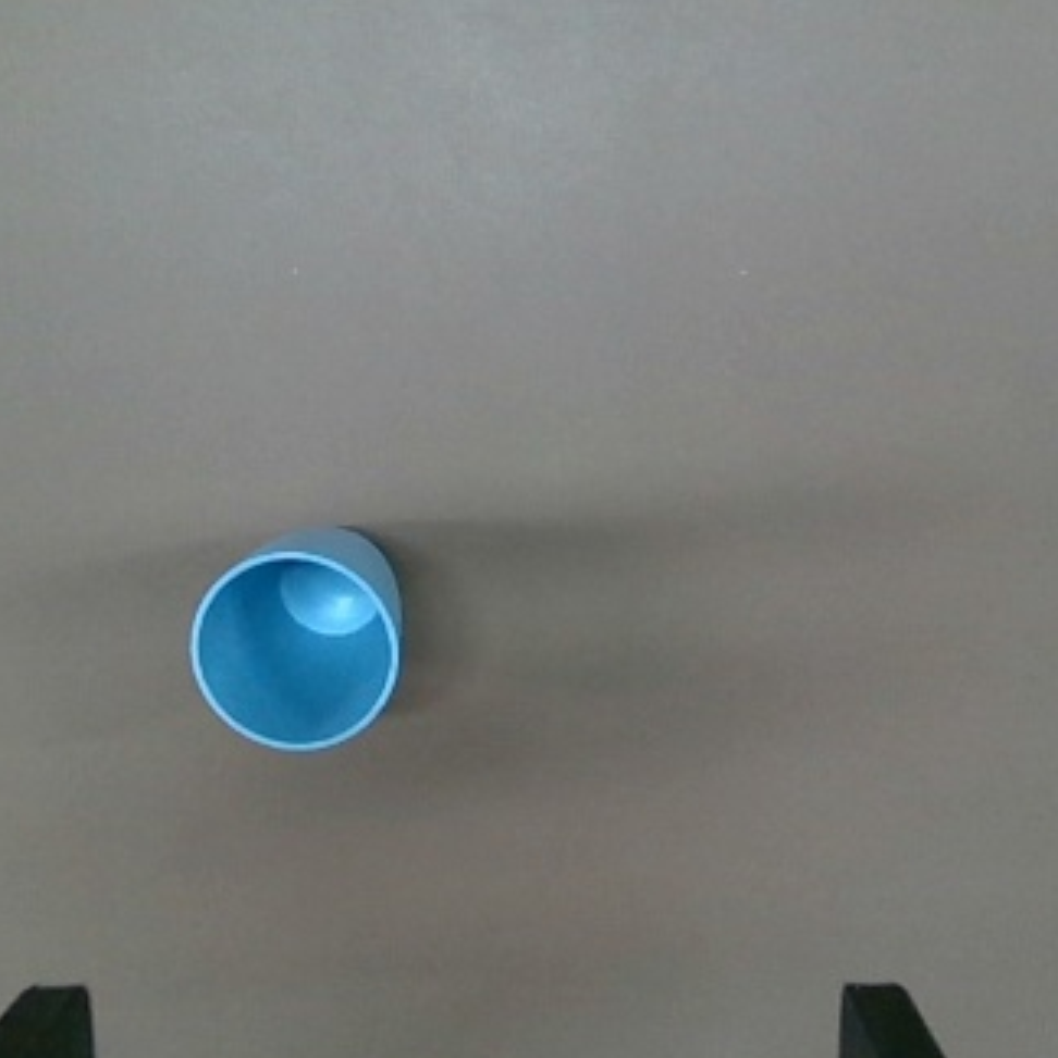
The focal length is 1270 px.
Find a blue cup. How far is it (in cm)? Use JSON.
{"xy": [298, 631], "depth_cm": 57.0}
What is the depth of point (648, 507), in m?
0.569
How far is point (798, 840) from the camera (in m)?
0.613
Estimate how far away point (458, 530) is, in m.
0.569
